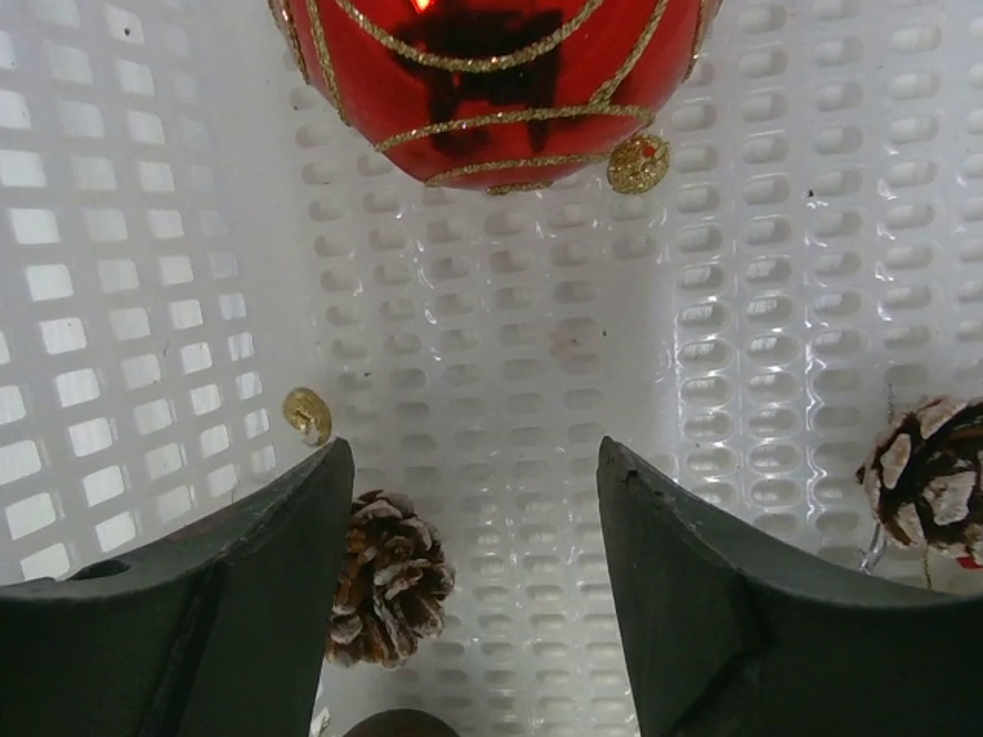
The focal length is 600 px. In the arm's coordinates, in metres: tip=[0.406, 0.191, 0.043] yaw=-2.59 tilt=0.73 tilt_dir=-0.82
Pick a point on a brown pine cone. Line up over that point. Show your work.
Brown pine cone: at (919, 476)
Going straight down, the gripper lands at: (489, 434)
Error right in the image ≈ 0.107 m
Error up in the image ≈ -0.004 m
Image right, in the arm's axes = (cos(yaw), sin(yaw)) = (cos(-2.59), sin(-2.59)) = (-0.852, -0.524)
Image up, in the arm's axes = (-sin(yaw), cos(yaw)) = (0.524, -0.852)
Move = error right × image right + error up × image up = 0.107 × (-0.852, -0.524) + (-0.004) × (0.524, -0.852) = (-0.093, -0.053) m
Goal = tip + move = (0.406, 0.191) + (-0.093, -0.053) = (0.313, 0.138) m
Length of the move = √((-0.093)² + (-0.053)²) = 0.107 m
Lined up before moving (within 0.02 m)? 0.107 ≥ 0.02, so no
